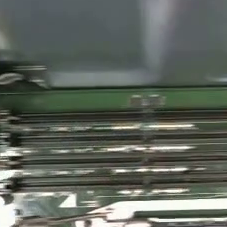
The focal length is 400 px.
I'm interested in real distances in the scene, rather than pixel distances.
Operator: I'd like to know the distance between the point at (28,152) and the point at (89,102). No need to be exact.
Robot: ~4 cm
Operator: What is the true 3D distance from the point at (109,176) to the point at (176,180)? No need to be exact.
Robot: ~3 cm
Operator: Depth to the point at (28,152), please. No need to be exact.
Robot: ~19 cm
